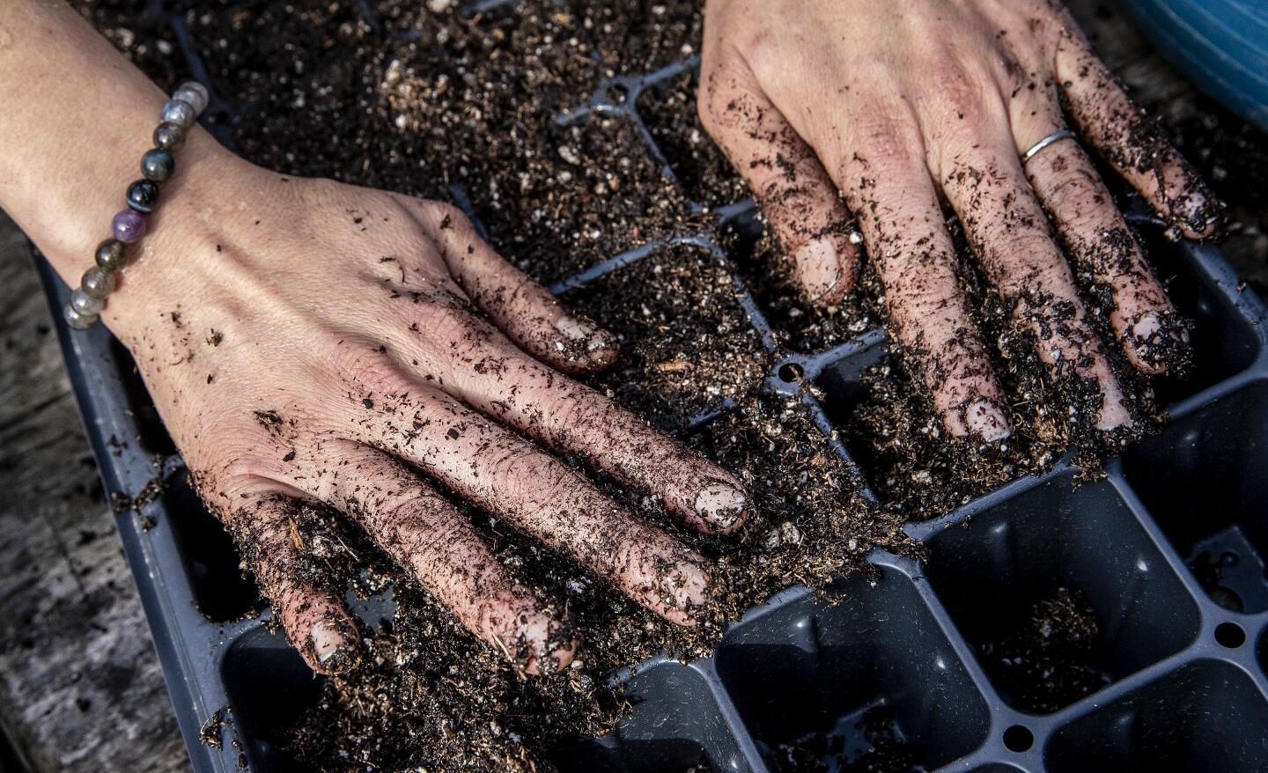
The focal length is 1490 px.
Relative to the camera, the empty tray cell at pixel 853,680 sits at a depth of 13.3 inches.
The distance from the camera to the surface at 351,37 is 16.2 inches.
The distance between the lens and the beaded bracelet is 13.2 inches.
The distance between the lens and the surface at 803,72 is 13.8 inches.
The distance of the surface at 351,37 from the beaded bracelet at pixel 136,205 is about 3.9 inches.
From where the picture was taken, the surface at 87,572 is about 15.2 inches away.
